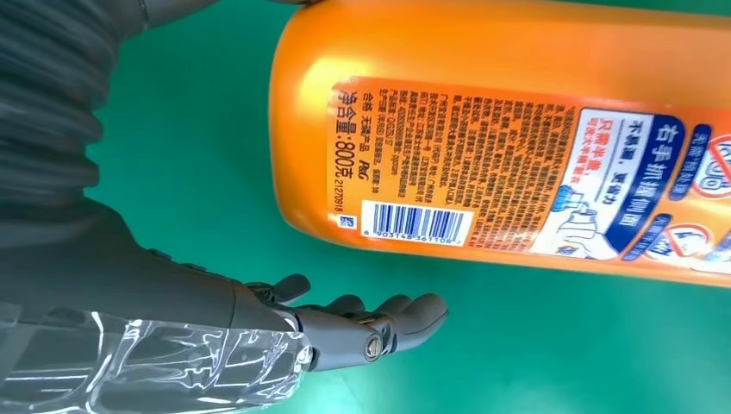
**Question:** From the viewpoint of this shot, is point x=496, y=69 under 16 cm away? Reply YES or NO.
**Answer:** YES

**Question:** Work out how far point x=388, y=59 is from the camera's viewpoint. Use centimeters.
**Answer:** 8.9 cm

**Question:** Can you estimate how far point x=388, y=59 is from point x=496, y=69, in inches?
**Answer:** 1.0 in

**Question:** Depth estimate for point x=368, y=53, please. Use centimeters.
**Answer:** 9.0 cm

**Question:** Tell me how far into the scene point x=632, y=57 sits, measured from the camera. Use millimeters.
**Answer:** 86 mm

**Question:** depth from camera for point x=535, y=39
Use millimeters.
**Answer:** 87 mm

